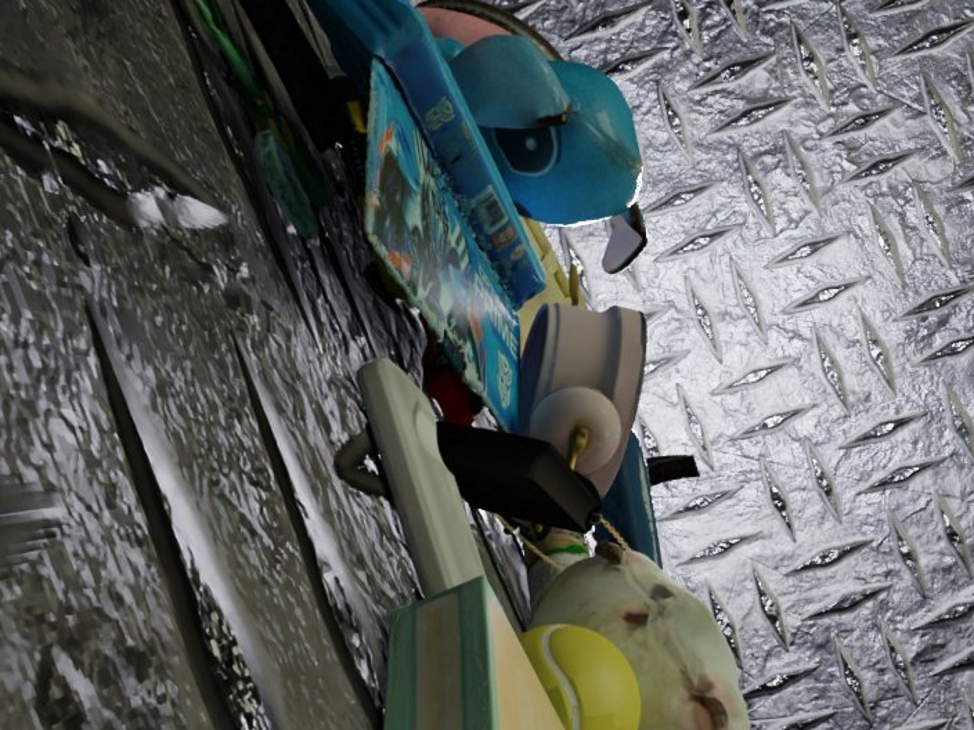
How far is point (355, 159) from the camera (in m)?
0.72
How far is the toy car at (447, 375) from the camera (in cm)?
71.5
